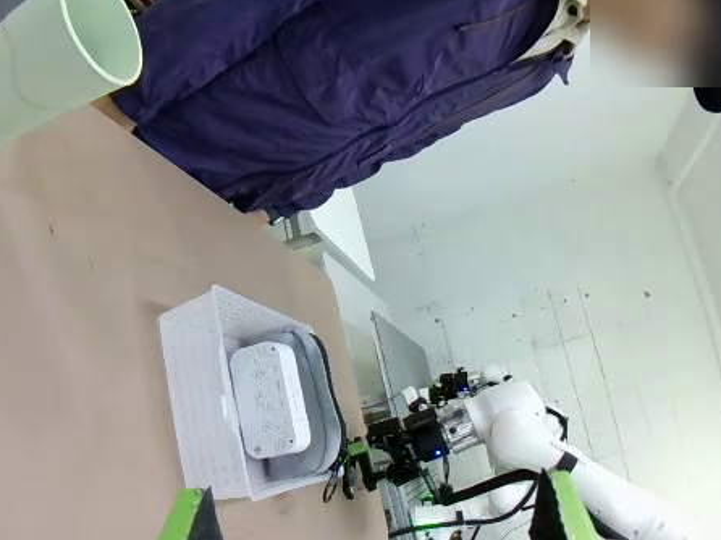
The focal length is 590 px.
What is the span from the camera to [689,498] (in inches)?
115.16

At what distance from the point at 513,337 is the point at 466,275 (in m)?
0.489

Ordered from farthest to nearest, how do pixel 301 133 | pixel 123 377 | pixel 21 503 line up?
pixel 301 133, pixel 123 377, pixel 21 503

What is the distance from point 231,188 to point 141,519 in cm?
51.6

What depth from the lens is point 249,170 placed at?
0.802 meters

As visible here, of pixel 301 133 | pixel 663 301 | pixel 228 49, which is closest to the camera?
pixel 228 49

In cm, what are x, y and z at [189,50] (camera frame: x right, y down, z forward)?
(-18.0, -23.8, 58.4)

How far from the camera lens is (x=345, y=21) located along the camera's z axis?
636 mm

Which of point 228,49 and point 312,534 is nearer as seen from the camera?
point 228,49

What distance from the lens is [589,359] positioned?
3338mm

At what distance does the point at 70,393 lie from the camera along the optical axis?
0.416 meters

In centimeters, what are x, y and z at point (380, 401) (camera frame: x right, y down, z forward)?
(7.7, 48.6, 213.0)

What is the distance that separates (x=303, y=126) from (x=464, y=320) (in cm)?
298.7

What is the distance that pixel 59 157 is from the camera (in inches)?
19.06

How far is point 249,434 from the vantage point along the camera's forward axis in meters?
0.658

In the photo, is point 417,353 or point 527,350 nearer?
point 417,353

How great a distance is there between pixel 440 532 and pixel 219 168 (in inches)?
68.92

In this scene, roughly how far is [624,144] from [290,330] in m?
3.073

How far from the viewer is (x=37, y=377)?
1.269ft

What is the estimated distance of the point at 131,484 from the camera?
0.453m

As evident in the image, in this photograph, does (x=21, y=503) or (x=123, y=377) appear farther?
(x=123, y=377)

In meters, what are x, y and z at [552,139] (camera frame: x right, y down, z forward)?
(1.059, -0.728, 3.082)

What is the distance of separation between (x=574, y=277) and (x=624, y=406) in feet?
2.799
